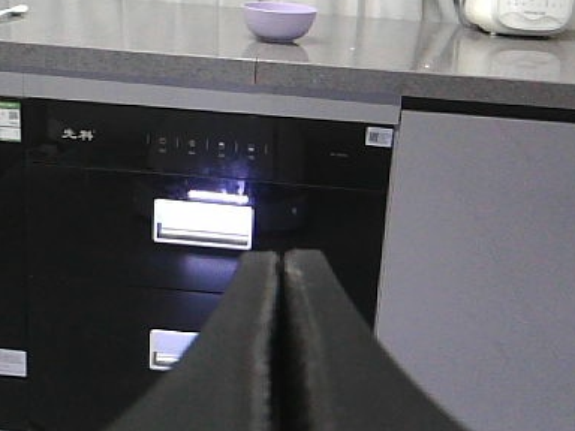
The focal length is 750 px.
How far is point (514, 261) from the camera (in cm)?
120.8
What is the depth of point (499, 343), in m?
1.252
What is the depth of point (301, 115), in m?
1.168
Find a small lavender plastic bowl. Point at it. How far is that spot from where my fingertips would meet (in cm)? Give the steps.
Where the fingertips would meet: at (285, 306), depth: about 12.0 cm
Small lavender plastic bowl: at (276, 23), depth: about 125.5 cm
Forward = object depth - fingertip depth = 125.5 - 12.0 = 113.5 cm
Right of the fingertips: about -1.5 cm
Down from the fingertips: about -19.3 cm
Distance = sqrt(forward^2 + right^2 + down^2) = sqrt(113.5^2 + (-1.5)^2 + (-19.3)^2) = 115.1 cm
